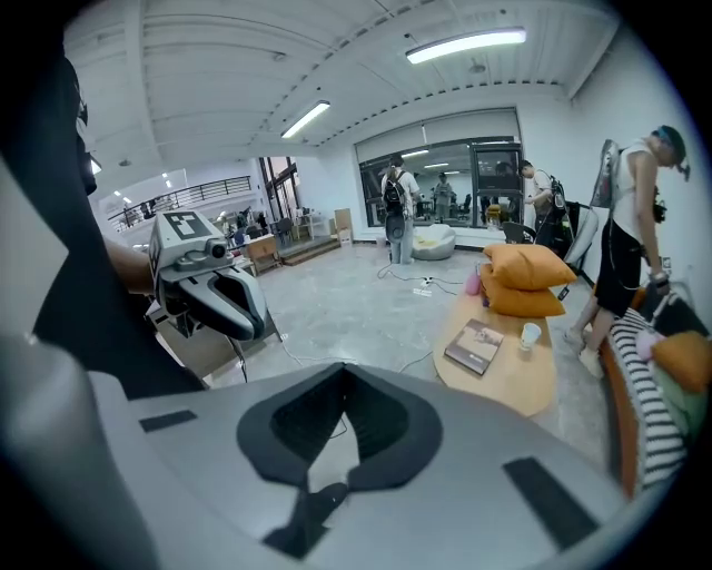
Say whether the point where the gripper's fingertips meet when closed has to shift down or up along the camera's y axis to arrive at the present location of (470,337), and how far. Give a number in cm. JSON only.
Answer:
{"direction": "down", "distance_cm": 15.1}

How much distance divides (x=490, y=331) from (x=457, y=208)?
11.988 feet

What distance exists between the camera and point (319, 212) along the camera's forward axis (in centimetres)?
486.4

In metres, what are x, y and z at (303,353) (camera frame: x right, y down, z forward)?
(-0.369, 0.555, 1.301)

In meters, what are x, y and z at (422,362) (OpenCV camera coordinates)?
(0.500, 0.518, 1.027)

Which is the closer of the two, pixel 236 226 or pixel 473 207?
pixel 473 207

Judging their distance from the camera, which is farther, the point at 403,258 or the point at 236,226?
the point at 236,226

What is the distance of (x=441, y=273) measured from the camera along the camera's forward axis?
2159 millimetres

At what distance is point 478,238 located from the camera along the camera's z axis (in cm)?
260.0

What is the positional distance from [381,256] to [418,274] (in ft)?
3.61

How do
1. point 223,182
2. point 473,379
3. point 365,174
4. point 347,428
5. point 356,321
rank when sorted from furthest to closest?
point 223,182
point 365,174
point 356,321
point 347,428
point 473,379

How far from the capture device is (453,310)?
773mm

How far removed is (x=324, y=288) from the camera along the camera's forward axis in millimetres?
2338

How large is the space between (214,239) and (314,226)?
204.33 inches

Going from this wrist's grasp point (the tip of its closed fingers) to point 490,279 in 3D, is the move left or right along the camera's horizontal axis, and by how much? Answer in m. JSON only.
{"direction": "right", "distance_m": 0.748}

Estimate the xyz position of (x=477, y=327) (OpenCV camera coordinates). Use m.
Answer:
(0.542, 0.176, 0.591)

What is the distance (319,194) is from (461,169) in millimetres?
3714

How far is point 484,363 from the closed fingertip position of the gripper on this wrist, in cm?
61.4

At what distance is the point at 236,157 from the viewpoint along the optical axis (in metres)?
2.82

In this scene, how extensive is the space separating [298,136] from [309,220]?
2360 millimetres

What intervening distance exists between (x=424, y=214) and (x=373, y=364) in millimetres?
3742

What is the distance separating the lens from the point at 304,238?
499.3 cm

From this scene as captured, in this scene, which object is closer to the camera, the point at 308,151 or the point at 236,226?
the point at 308,151

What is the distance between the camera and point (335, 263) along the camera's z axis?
3291 millimetres

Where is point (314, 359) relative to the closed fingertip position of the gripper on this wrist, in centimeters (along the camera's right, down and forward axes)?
(-25.7, 51.6, 112.8)

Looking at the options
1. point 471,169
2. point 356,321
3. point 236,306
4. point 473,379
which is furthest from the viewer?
point 471,169

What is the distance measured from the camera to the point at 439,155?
2.71m
